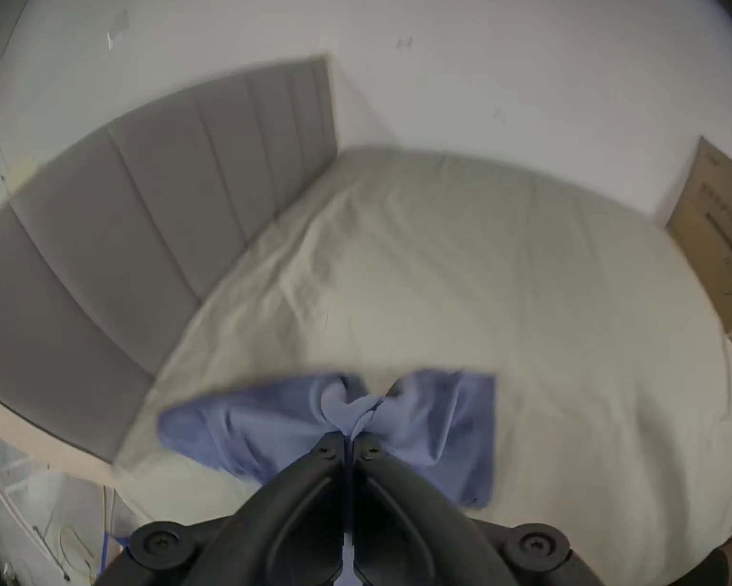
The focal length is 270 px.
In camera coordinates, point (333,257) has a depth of 50.7 cm.
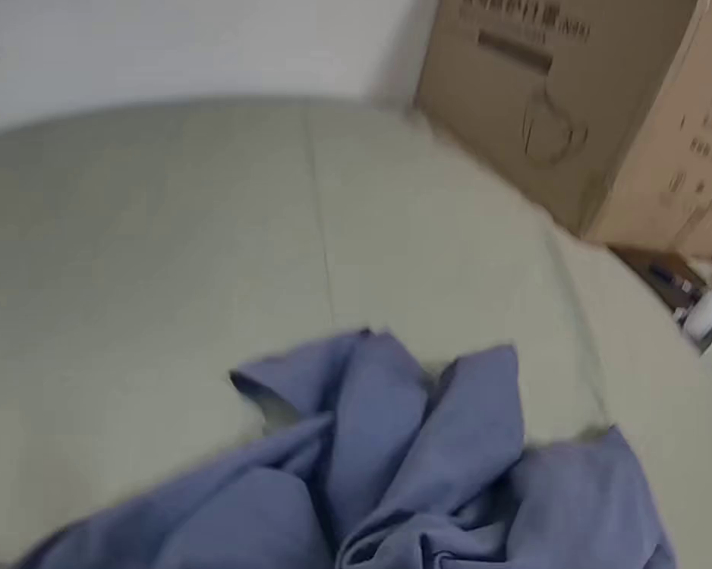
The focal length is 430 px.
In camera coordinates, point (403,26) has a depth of 89.6 cm.
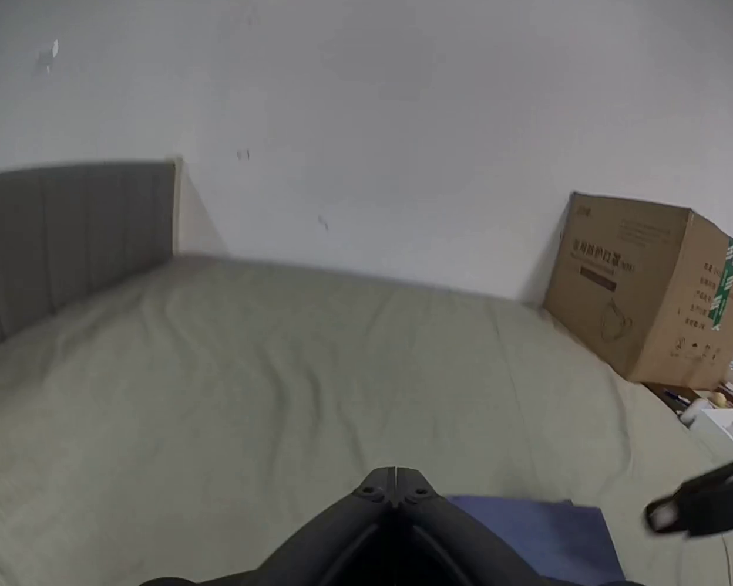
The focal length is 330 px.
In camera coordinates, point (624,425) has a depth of 48.4 cm.
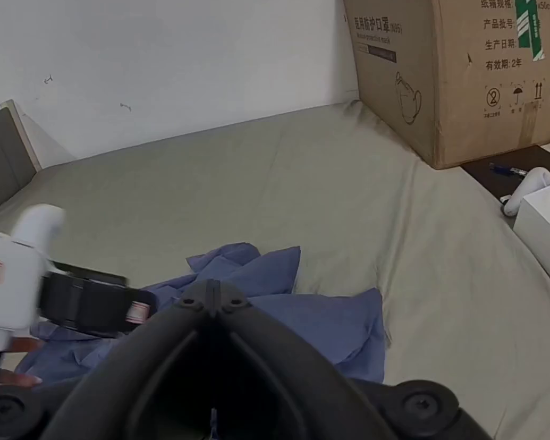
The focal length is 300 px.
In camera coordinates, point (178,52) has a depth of 95.5 cm.
